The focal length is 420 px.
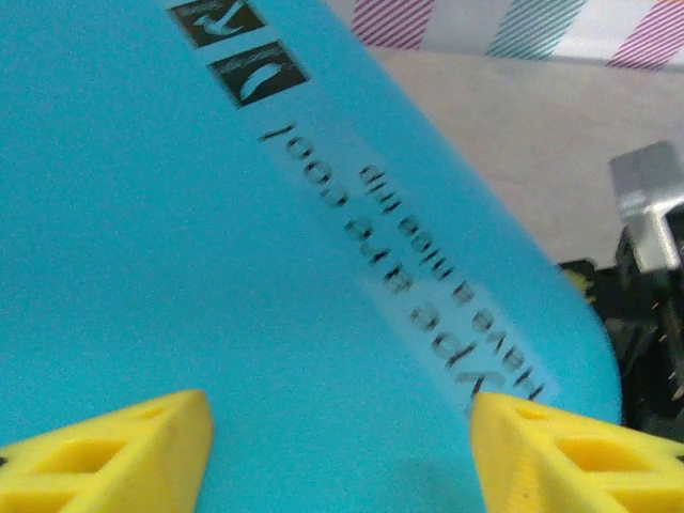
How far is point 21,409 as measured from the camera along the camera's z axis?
96 mm

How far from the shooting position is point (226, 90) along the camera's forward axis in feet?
0.47

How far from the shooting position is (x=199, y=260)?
0.388ft

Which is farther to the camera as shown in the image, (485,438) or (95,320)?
(95,320)

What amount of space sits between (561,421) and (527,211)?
0.37 m

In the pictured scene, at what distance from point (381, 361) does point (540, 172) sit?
393 millimetres

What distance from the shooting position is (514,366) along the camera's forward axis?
0.13m

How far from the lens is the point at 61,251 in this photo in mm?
111

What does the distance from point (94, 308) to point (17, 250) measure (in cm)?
2.6

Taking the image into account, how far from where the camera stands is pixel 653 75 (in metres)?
0.54

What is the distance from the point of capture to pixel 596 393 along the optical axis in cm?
12.9

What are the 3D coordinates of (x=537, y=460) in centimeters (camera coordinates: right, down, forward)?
(3.2, 3.2, 6.5)

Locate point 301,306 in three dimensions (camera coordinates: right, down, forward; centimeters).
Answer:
(-1.0, 1.4, 11.9)

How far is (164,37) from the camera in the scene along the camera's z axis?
14.6cm

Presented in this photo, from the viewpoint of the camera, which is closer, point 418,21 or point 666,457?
point 666,457

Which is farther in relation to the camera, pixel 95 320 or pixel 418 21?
pixel 418 21

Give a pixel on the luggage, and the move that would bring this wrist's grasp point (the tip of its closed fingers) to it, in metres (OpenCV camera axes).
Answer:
(215, 268), offset (-0.035, -0.032, 0.026)

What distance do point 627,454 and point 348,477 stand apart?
0.06m
